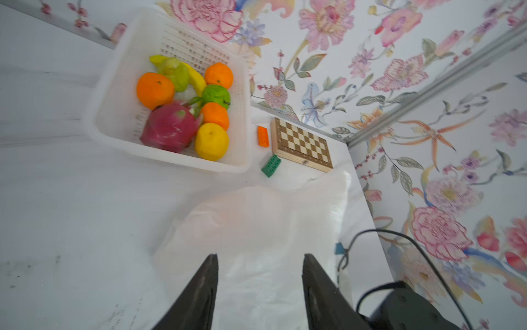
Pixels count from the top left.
Query: which direction does the magenta dragon fruit at (171, 127) need to be dragged to reach the green brick at (271, 165), right or left?
Result: right
Query: which way should the gripper go, right or left, to line up with the orange at (156, 90)?
Result: left
Query: If the robot picked up the green brick at (271, 165) and set it down at the magenta dragon fruit at (171, 127), would the object move farther from the camera or closer to the camera?
Result: closer
Query: in the photo, does the green brick at (271, 165) have to go down or up to get to the orange at (156, 90)?
Result: up
